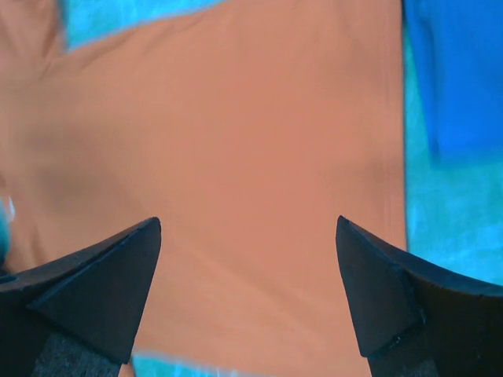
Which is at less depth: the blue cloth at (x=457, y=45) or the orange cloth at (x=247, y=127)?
The blue cloth.
